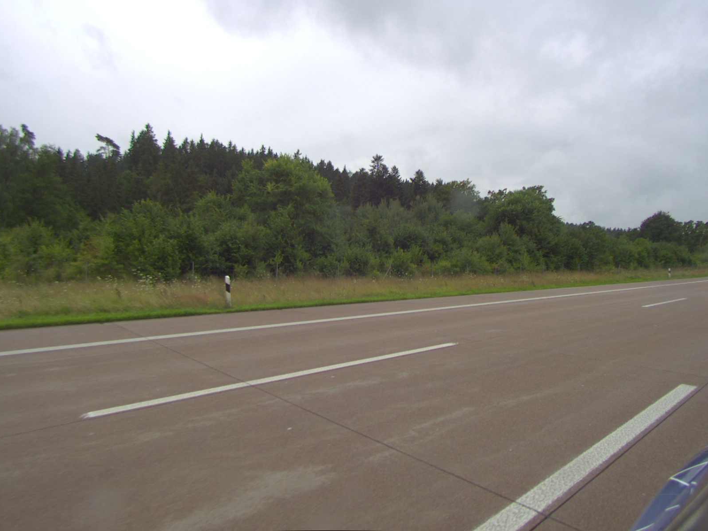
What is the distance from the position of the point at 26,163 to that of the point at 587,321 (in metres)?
73.2

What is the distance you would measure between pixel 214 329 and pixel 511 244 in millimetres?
49985

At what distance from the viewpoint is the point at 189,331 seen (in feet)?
28.9

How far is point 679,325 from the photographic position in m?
11.0

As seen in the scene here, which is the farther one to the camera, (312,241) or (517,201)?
(517,201)

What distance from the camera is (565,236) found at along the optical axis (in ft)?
198

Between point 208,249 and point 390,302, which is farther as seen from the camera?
point 208,249

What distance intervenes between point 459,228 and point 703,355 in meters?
56.1

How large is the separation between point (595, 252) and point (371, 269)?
146 ft

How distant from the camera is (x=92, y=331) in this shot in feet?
28.5

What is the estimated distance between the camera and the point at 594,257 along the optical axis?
6588 centimetres

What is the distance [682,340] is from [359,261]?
87.0 ft

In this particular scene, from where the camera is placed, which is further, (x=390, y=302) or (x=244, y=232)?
(x=244, y=232)

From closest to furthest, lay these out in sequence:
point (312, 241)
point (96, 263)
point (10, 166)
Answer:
1. point (96, 263)
2. point (312, 241)
3. point (10, 166)

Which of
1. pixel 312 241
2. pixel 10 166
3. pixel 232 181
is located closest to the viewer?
pixel 312 241

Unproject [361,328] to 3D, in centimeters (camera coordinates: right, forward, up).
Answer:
(16, 967, -133)

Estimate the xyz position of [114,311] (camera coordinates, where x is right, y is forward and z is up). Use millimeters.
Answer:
(-6638, 11857, -1228)

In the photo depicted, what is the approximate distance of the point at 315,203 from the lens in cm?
3559

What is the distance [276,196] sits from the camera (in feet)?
113

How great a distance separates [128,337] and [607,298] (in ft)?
58.4

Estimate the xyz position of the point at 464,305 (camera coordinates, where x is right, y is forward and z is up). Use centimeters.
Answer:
(371, 1503, -130)

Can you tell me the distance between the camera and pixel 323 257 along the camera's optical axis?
1307 inches

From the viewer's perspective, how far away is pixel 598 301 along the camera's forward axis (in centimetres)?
1728
